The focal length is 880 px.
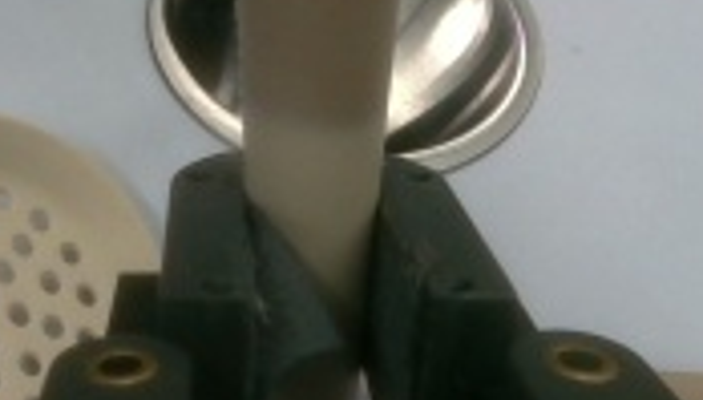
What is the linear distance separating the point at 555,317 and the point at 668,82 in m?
0.12

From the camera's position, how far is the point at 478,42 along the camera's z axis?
33.3cm

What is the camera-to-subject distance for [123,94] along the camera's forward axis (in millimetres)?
298

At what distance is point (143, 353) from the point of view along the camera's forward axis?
2.77 inches

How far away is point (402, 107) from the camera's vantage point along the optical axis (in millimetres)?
313

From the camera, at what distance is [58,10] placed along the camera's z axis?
0.31 meters

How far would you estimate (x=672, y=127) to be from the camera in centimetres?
33.6

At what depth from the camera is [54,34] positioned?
0.31m

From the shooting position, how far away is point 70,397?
0.211ft

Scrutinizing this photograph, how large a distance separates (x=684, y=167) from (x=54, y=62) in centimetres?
22.5

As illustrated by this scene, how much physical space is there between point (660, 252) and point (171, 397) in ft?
0.87

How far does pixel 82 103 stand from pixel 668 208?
0.665 feet

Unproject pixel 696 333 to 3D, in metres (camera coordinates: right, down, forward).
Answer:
(0.104, 0.041, 0.291)

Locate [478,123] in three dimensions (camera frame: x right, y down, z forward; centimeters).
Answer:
(4.3, -2.7, 31.4)

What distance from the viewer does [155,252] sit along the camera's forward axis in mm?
249

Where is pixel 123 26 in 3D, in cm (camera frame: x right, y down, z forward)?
(-8.5, -6.4, 31.4)

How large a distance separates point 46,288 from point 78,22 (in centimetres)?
12.2
